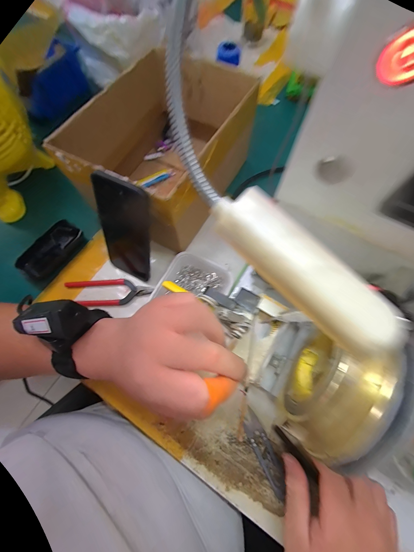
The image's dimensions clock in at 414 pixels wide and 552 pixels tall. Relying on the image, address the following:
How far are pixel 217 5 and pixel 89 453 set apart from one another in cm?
119.4

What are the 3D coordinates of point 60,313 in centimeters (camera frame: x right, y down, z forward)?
(-13.0, 3.3, 19.5)

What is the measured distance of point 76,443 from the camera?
10.95 inches

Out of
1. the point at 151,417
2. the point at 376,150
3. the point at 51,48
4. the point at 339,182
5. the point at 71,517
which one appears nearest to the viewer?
the point at 376,150

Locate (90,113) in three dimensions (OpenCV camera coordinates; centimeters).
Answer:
(-16.6, -23.1, 31.2)

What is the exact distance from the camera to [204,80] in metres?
0.373

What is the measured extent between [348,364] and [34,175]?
590 millimetres

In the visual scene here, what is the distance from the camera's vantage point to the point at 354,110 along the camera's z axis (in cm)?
11.1

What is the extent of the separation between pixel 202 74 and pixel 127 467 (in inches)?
23.20

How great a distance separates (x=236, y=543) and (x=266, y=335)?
279mm

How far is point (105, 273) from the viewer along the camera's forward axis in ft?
1.239

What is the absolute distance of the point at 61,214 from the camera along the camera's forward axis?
0.440 m

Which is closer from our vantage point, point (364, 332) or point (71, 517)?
point (364, 332)

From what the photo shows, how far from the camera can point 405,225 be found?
0.467ft

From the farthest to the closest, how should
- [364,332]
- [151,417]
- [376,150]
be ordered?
[151,417]
[376,150]
[364,332]

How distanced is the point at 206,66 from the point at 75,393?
61.4 centimetres

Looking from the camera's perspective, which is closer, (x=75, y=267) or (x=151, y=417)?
(x=151, y=417)

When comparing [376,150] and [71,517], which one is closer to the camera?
[376,150]

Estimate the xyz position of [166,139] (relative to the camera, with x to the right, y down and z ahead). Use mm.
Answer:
(-86, -292, 469)

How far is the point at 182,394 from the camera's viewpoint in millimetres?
143

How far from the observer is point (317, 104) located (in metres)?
0.120

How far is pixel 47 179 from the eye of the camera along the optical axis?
1.452ft

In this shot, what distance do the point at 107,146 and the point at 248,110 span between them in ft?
0.837
